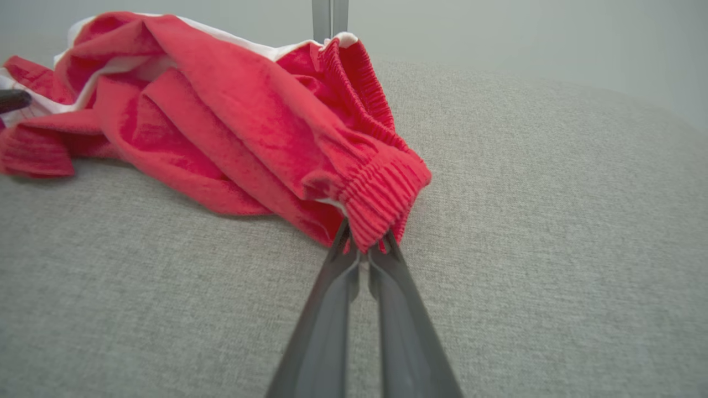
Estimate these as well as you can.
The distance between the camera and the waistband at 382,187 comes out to 8.8 centimetres.
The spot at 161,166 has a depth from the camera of 13.1 centimetres.
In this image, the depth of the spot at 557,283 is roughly 13.4 centimetres.
